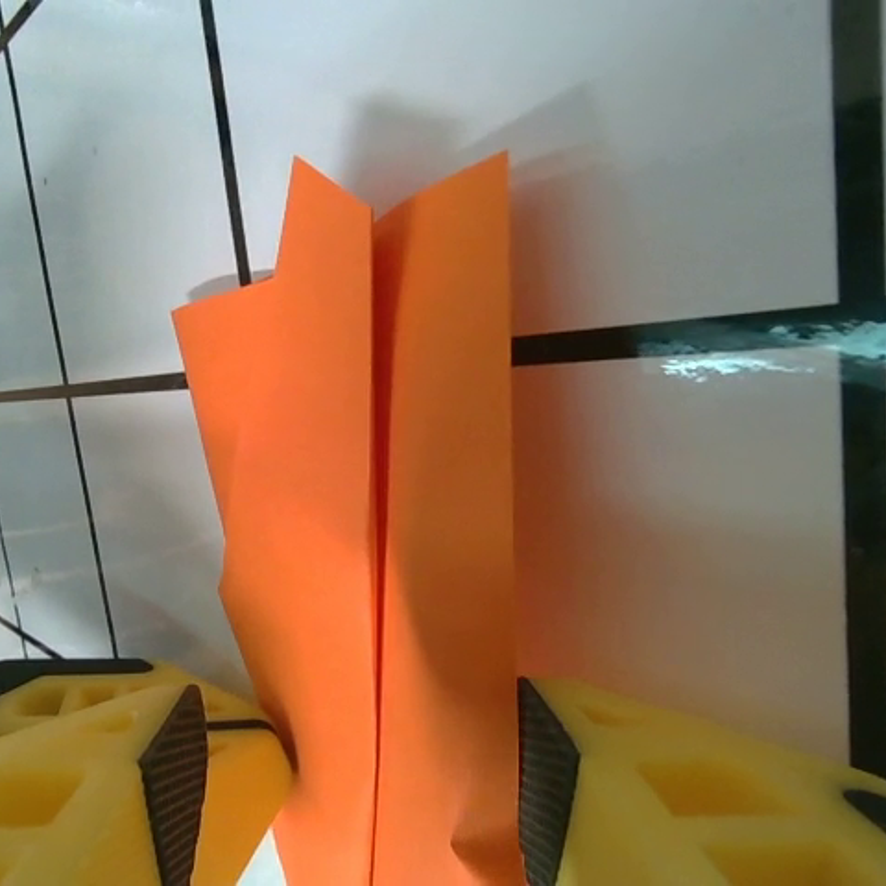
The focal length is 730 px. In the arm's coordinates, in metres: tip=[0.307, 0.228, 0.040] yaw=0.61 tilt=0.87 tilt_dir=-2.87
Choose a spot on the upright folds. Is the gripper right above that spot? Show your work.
Upright folds: at (360, 517)
Where the gripper would land: (458, 666)
Gap right in the picture ≈ -0.023 m
Gap up in the picture ≈ 0.018 m
Picture right, in the arm's axes = (cos(yaw), sin(yaw)) = (cos(0.61), sin(0.61)) = (0.820, 0.573)
Picture up, in the arm's axes = (-sin(yaw), cos(yaw)) = (-0.573, 0.820)
Move = gap right × picture right + gap up × picture up = -0.023 × (0.820, 0.573) + 0.018 × (-0.573, 0.820) = (-0.029, 0.002) m
New position = tip + move = (0.307, 0.228) + (-0.029, 0.002) = (0.278, 0.230) m
Length of the move = √((-0.029)² + 0.002²) = 0.029 m
Lined up (within 0.02 m)? 0.029 ≥ 0.02, so no
